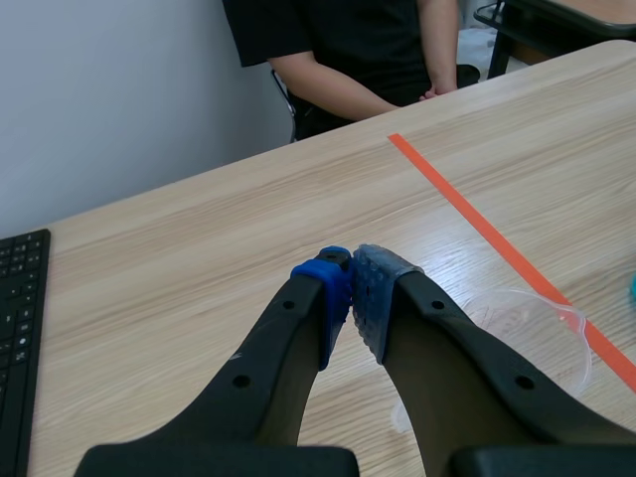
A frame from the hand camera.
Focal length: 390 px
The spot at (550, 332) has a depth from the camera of 37.6 centimeters.
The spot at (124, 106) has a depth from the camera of 75.0 centimeters.
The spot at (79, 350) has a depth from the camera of 42.1 centimeters.
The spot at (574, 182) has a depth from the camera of 50.8 centimeters.
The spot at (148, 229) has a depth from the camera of 53.6 centimeters.
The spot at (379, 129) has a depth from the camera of 63.3 centimeters.
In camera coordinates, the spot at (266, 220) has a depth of 52.3 centimeters.
